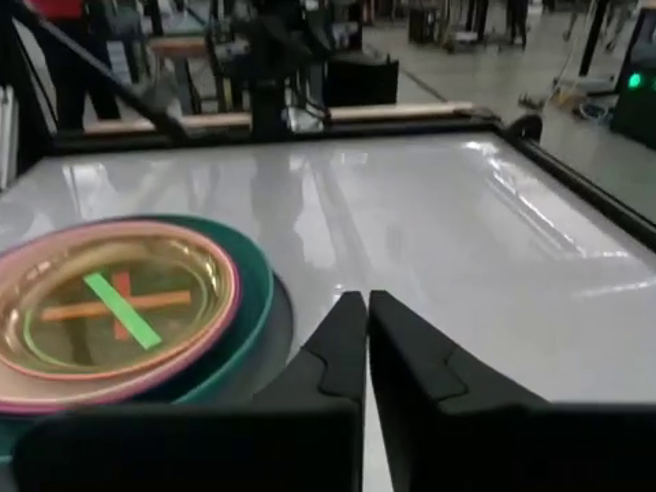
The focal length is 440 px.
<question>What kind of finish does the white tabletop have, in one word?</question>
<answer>Glossy</answer>
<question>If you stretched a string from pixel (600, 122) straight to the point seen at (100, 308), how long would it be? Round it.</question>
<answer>I'd say 14 feet.</answer>
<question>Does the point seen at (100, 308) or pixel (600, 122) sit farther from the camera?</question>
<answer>It's pixel (600, 122).</answer>
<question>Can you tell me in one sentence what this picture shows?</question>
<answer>A black gripper is over a shiny white tabletop with a stack of colorful round dishes on the left, in a large, busy indoor workspace.</answer>
